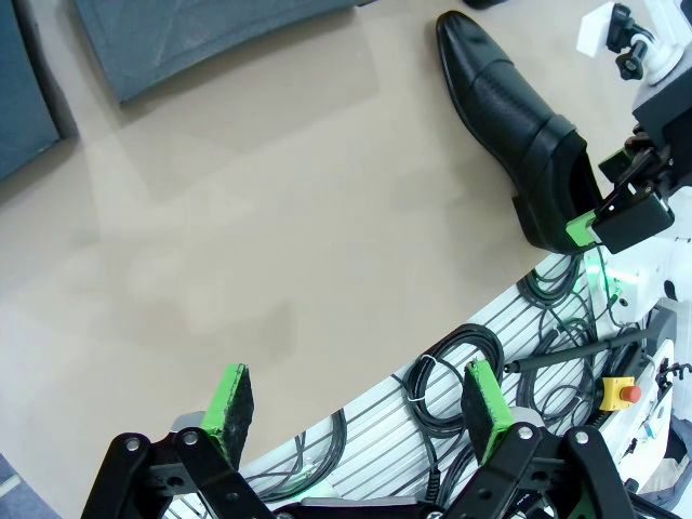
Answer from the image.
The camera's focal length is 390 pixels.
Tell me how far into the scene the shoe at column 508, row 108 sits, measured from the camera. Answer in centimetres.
30.7 centimetres

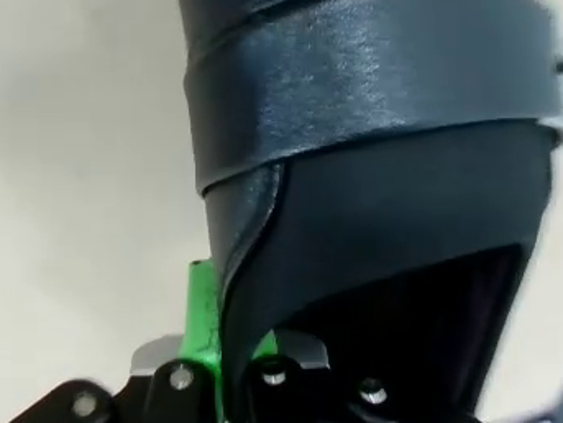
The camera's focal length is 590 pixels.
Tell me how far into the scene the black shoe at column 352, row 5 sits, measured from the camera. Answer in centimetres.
9.0 centimetres

